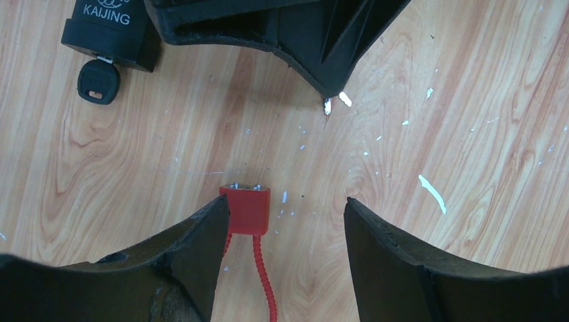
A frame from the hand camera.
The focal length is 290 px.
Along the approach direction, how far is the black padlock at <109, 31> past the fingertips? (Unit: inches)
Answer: Estimated 3.7 inches.
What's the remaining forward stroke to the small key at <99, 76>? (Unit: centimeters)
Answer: I'd say 8.3 centimeters.
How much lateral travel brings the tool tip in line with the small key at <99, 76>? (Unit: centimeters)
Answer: Should be 12.4 centimeters to the left.
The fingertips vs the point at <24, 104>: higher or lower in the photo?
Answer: The fingertips are lower in the photo.
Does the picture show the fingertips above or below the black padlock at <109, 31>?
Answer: The fingertips appear below the black padlock at <109, 31> in the picture.
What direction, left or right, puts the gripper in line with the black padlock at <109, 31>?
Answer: Left!
